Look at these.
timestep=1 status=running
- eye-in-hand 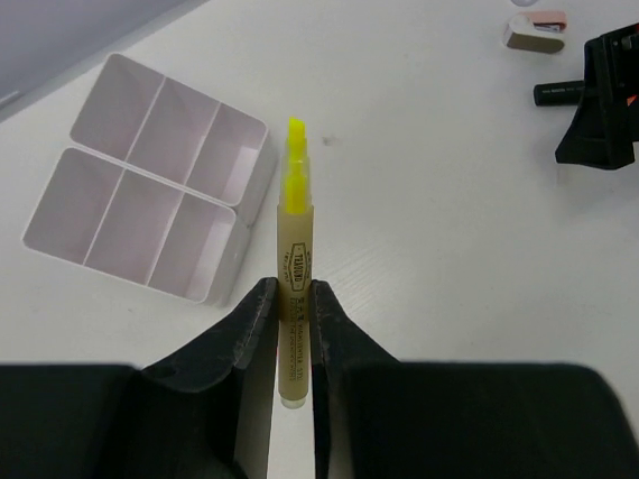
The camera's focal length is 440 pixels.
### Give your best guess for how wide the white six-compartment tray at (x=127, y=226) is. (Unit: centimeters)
The breadth of the white six-compartment tray at (x=127, y=226) is about 18.2 centimeters.

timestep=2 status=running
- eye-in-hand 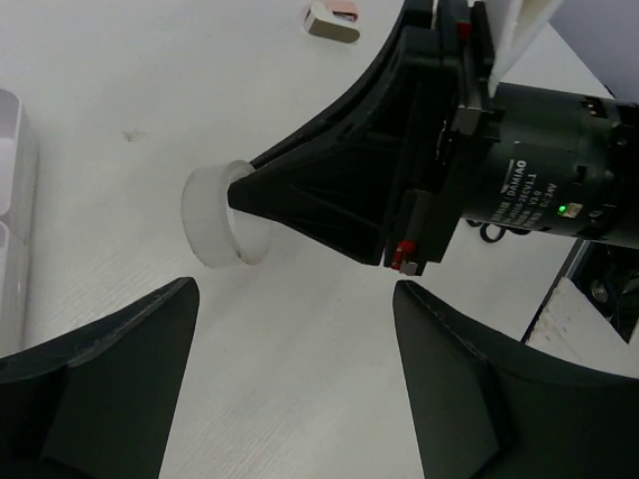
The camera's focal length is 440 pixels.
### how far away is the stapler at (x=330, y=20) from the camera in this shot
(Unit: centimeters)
From where the picture was taken, the stapler at (x=330, y=20) is about 48.3 centimeters away.

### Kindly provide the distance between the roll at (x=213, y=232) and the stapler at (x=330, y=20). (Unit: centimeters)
The distance separating the roll at (x=213, y=232) and the stapler at (x=330, y=20) is roughly 37.9 centimeters.

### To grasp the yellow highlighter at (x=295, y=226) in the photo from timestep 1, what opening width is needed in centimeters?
The real-world width of the yellow highlighter at (x=295, y=226) in the photo from timestep 1 is close to 1.0 centimeters.

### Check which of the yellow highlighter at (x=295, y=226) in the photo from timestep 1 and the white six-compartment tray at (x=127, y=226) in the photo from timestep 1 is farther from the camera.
Looking at the yellow highlighter at (x=295, y=226) in the photo from timestep 1 and the white six-compartment tray at (x=127, y=226) in the photo from timestep 1, the one further back is the white six-compartment tray.

